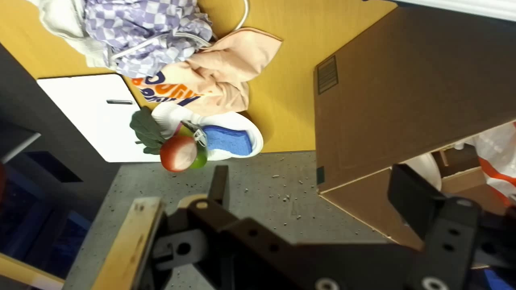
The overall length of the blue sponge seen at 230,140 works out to 10.5 cm.
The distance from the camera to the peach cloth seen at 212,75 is 52.3 cm.
